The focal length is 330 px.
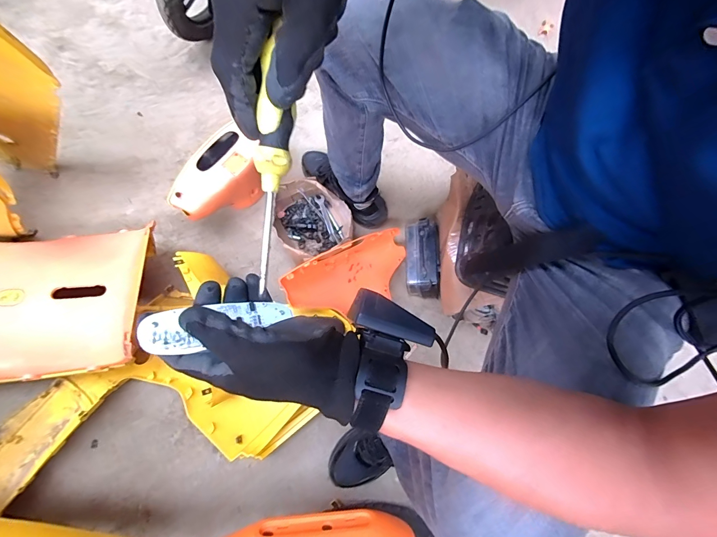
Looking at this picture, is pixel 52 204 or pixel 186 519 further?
pixel 52 204

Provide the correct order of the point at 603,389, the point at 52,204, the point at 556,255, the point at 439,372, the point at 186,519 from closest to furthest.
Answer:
the point at 439,372 → the point at 603,389 → the point at 556,255 → the point at 186,519 → the point at 52,204

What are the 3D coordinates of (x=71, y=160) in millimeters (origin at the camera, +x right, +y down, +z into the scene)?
(-802, -302, 915)

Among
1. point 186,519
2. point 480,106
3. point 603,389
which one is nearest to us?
point 603,389

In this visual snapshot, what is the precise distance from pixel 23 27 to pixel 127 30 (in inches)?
13.42

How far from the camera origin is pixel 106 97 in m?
0.960

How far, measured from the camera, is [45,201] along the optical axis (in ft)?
2.841

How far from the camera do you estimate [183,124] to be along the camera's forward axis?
0.948m

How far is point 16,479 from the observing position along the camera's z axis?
648mm

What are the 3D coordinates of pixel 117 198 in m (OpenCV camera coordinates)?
(-0.646, -0.188, 0.877)

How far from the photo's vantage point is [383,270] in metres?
0.793

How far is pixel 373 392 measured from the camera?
0.226m

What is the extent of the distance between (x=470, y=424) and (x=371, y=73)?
42.4 centimetres

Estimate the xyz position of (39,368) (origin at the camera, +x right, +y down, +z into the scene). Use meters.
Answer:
(-0.598, 0.188, 0.613)

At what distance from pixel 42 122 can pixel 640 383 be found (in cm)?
116.6

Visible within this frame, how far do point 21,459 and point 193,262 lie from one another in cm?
51.8

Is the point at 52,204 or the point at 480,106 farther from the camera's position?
the point at 52,204

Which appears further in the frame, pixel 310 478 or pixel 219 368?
pixel 310 478

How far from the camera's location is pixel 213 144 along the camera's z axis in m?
0.740

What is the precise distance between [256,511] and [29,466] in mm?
466

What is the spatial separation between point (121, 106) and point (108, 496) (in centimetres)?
99.7

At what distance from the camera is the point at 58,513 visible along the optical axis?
0.633 m

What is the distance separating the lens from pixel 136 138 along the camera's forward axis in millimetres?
927
